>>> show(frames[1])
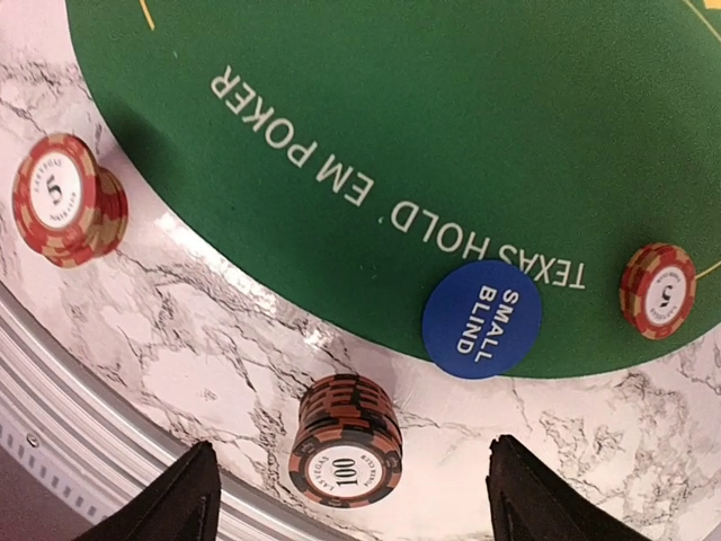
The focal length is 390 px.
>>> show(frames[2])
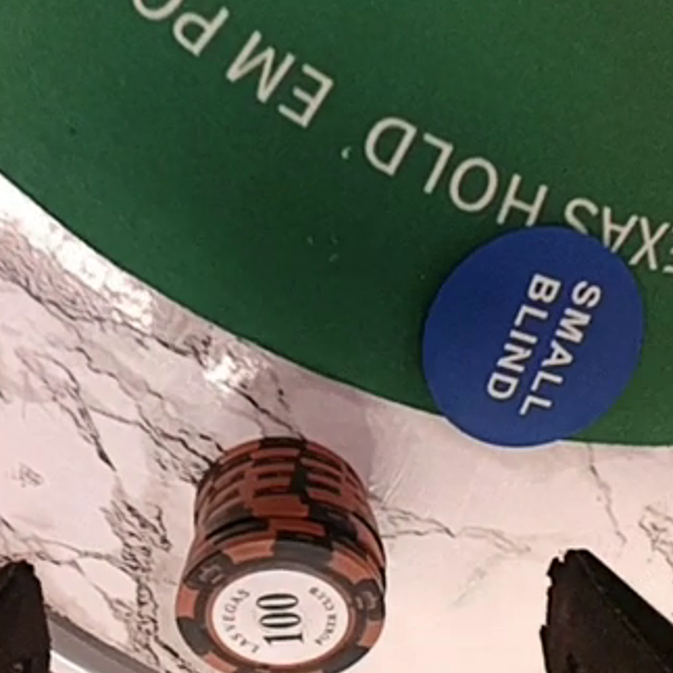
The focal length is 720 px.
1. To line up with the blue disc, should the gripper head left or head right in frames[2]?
Right
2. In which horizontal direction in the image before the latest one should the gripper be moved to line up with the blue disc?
Right
